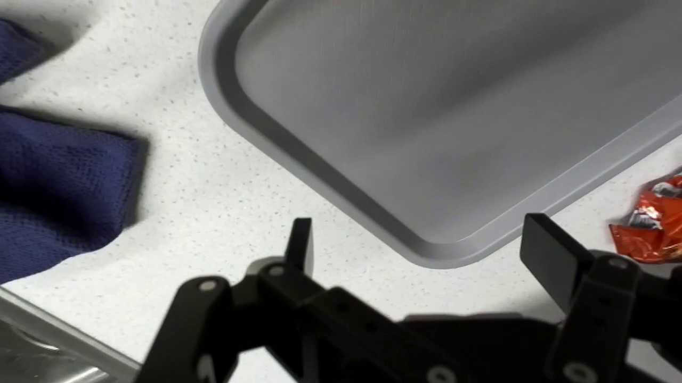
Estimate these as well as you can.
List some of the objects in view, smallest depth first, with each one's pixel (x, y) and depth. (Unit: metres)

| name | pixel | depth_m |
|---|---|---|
| dark blue cloth | [18, 51] | 0.220 |
| gray plastic tray | [436, 126] | 0.299 |
| dark blue cloth | [65, 191] | 0.302 |
| red snack wrapper | [652, 233] | 0.349 |

